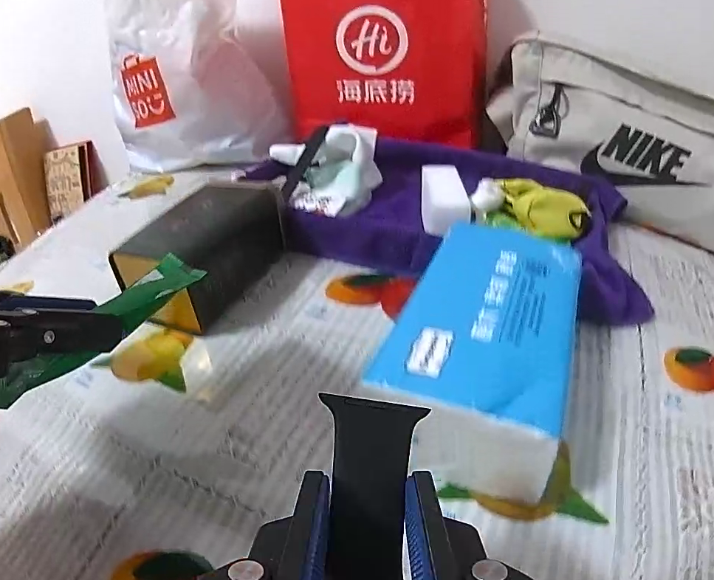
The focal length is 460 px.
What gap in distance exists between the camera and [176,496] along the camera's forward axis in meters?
0.198

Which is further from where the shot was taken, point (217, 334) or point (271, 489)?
point (217, 334)

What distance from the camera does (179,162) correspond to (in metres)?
0.573

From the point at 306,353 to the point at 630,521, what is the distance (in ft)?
0.687

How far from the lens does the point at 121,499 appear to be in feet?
0.643

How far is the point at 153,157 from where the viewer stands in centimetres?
58.6

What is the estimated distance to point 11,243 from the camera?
1.002 m

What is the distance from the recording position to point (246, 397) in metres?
0.253

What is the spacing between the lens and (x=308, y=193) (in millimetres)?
432

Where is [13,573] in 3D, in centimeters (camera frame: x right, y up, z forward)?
(-18.7, -13.8, 15.3)

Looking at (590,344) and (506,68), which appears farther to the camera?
(506,68)

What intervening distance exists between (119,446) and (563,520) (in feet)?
0.788

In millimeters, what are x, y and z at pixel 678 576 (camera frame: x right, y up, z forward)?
(151, -125, 139)

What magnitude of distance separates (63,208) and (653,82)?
1.098 m

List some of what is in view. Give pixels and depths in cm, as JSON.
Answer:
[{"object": "green packet", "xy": [151, 295], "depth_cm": 21.0}, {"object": "black watch strap", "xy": [367, 480], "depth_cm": 11.0}]

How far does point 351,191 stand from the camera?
0.426 metres

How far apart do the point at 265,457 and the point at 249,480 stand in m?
0.015
